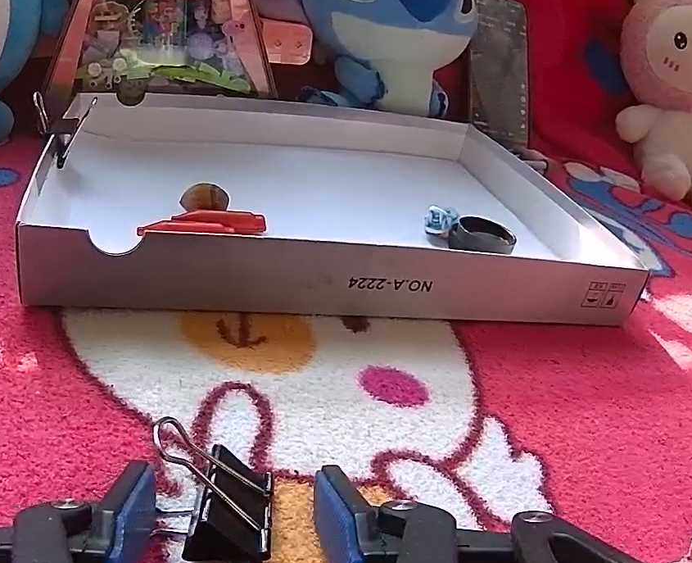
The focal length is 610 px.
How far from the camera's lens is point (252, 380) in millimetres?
207

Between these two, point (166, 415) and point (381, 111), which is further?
point (381, 111)

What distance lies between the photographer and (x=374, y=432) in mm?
199

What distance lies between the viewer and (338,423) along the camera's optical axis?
199 millimetres

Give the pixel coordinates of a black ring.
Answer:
(483,235)

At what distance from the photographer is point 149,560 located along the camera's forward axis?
13.7cm

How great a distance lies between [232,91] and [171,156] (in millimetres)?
83

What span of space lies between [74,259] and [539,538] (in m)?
0.182

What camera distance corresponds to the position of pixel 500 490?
0.188 metres

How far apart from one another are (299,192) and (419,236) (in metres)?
0.076

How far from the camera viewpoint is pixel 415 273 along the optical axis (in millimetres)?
251

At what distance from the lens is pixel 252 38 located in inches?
16.09

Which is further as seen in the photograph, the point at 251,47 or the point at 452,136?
the point at 452,136

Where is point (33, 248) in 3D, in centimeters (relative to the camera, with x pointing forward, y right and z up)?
(20.0, -11.2, 1.3)

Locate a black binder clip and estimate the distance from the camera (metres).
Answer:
(230, 517), 0.140 metres

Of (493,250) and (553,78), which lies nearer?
(493,250)

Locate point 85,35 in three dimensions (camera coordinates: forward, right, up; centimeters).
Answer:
(38.2, -17.7, 17.9)

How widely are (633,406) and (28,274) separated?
0.258 m

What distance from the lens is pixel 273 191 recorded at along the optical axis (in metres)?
0.353
